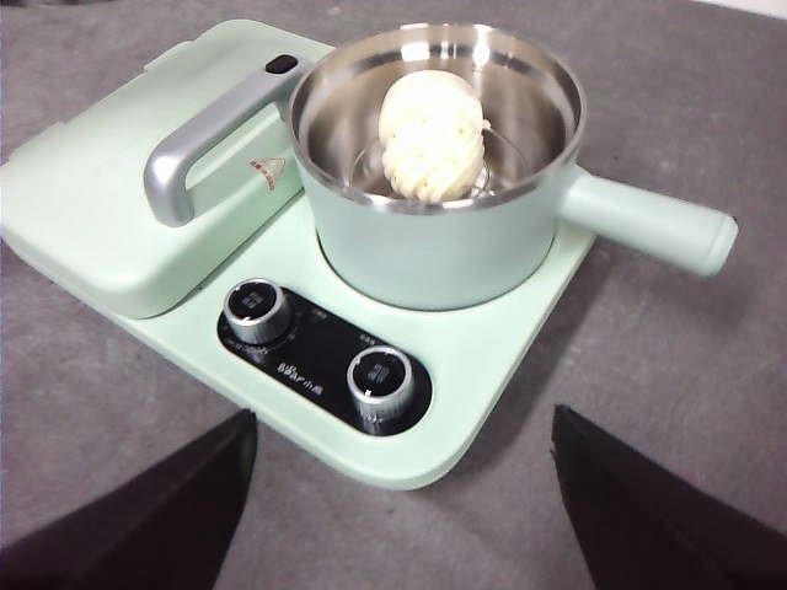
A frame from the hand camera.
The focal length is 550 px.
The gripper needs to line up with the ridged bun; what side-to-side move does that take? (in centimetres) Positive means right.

+1.4

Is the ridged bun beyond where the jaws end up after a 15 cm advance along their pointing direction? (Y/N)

Y

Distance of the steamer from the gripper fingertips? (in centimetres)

16.8

